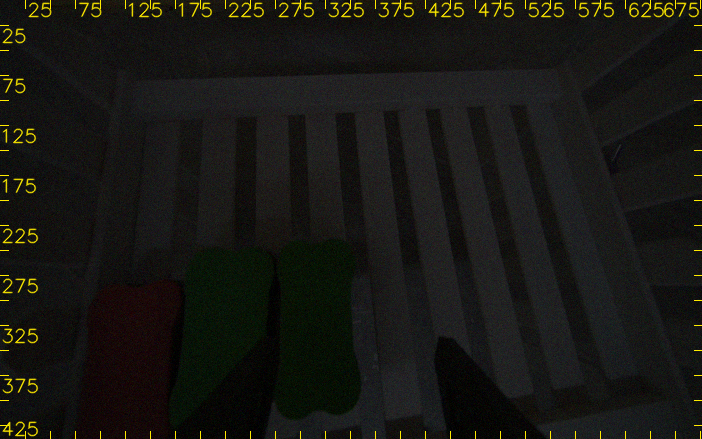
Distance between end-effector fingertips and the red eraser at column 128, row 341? 0.093 metres
